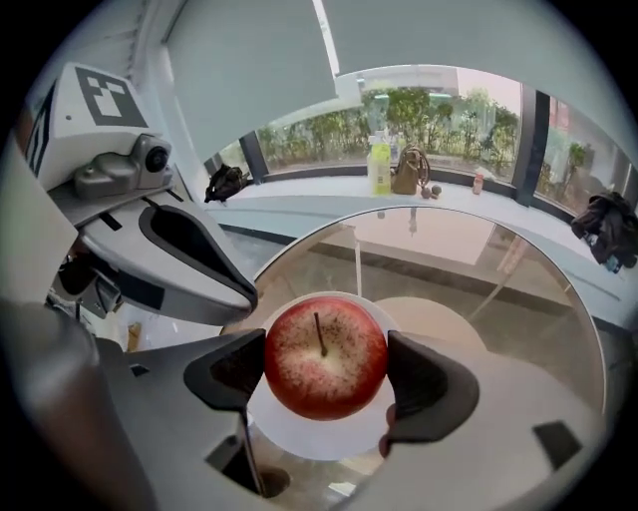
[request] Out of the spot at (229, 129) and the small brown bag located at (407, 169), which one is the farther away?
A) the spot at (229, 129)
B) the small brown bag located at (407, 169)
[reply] A
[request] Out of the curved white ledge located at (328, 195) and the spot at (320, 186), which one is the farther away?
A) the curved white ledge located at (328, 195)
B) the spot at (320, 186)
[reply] B
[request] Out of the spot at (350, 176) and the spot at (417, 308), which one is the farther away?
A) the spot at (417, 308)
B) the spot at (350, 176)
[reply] B
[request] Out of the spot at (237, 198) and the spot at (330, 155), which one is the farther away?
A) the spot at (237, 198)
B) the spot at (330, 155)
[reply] A
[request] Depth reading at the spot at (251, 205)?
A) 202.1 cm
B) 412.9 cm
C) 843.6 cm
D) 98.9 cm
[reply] D
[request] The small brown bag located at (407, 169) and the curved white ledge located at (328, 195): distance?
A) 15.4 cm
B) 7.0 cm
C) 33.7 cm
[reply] C
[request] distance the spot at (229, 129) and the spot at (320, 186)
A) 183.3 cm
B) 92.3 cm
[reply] B
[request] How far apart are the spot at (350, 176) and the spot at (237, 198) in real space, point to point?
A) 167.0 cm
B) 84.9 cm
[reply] B
